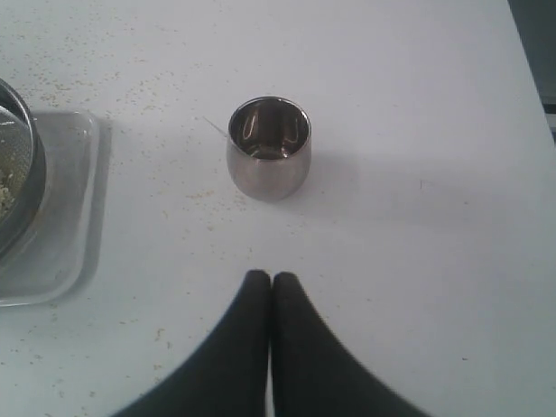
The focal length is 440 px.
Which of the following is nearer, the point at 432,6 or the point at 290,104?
the point at 290,104

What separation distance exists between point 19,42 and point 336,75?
0.369 m

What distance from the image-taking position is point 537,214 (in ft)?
1.346

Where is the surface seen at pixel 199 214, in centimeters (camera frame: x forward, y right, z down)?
(40.8, -7.2, 0.5)

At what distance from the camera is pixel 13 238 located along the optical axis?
0.383 meters

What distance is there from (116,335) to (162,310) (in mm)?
38

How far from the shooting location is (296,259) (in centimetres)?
38.8

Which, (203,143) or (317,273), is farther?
(203,143)

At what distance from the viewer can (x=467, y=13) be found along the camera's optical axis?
1.786 feet

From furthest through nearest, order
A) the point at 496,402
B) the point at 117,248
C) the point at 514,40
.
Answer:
1. the point at 514,40
2. the point at 117,248
3. the point at 496,402

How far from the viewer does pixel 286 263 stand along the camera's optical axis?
0.386 m

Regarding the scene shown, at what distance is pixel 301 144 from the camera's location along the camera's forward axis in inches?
14.50

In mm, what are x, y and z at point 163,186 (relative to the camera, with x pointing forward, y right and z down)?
(422, -109, -21)

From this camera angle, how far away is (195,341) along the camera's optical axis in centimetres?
35.5

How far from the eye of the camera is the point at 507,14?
54.3cm

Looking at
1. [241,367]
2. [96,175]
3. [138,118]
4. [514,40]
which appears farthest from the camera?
[514,40]

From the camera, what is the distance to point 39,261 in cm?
38.3

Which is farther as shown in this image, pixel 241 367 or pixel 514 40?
pixel 514 40

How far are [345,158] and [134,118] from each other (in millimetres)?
221

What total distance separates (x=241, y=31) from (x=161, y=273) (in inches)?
12.19

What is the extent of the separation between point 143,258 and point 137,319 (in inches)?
2.07

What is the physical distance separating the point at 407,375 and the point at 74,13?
0.540 m

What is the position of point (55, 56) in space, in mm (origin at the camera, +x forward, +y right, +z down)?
(503, -253, -173)
